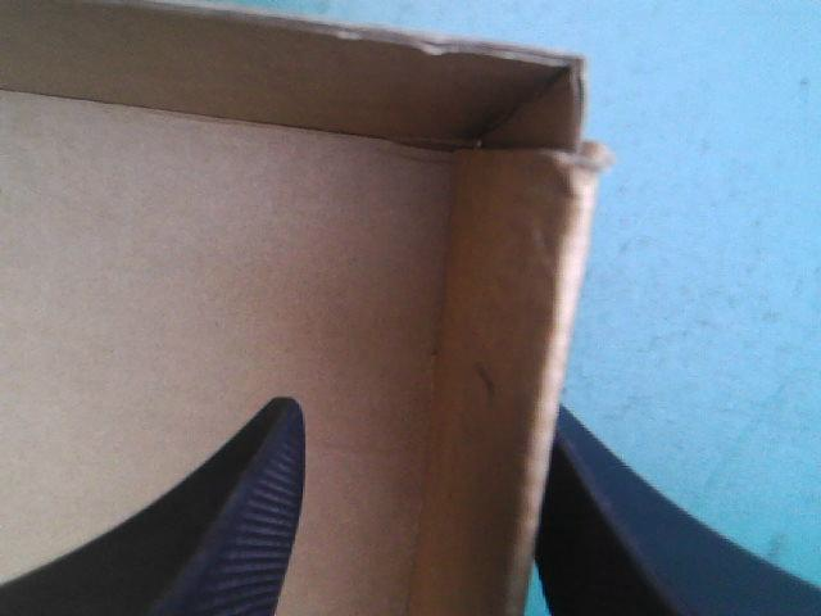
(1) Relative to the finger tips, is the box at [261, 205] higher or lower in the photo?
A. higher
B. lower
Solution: A. higher
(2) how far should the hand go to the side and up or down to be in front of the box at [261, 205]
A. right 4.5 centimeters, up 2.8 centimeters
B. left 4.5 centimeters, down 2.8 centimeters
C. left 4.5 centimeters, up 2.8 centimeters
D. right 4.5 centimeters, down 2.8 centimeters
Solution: C. left 4.5 centimeters, up 2.8 centimeters
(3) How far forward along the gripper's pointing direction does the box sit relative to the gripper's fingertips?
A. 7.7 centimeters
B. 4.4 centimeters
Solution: A. 7.7 centimeters
